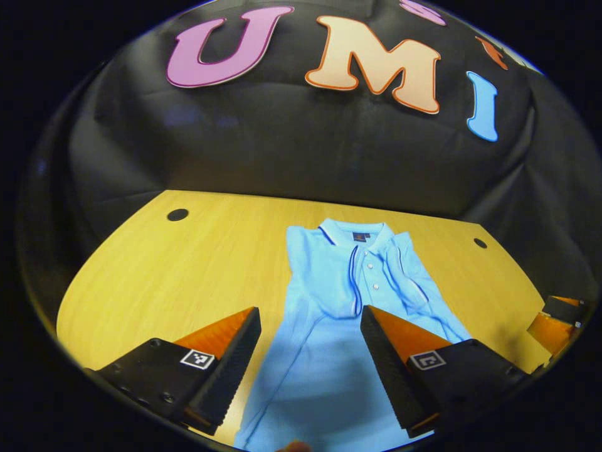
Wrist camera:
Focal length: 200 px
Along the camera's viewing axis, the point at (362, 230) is 39.7 cm out.
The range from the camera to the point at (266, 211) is 43.8 cm.
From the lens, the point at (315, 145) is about 41.4 cm away.
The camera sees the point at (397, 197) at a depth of 49.5 cm.
